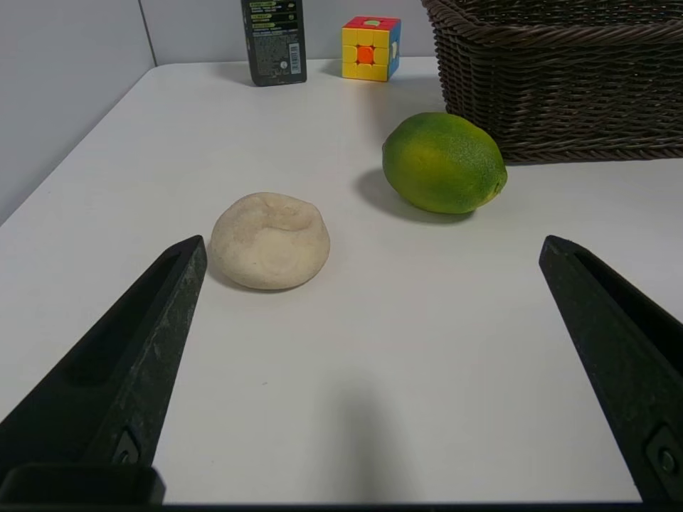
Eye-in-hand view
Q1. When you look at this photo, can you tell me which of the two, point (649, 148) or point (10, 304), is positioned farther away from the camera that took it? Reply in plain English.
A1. Point (649, 148) is farther.

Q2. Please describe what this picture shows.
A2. The picture shows a green citrus fruit, a pale rounded lump, a colourful puzzle cube, a dark package and a dark woven basket on a white surface, with two dark gripper fingers in the foreground.

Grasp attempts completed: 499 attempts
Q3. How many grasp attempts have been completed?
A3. A total of 499 grasp attempts have been completed.

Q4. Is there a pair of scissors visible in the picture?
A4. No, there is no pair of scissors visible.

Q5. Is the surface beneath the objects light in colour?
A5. Yes, the surface is light in colour.

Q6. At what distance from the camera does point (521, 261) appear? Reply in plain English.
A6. It's 27.9 centimeters away.

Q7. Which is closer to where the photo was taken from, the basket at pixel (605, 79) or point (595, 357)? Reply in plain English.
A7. That would be point (595, 357).

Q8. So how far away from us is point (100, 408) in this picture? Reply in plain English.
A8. Estimated at 6.8 centimeters.

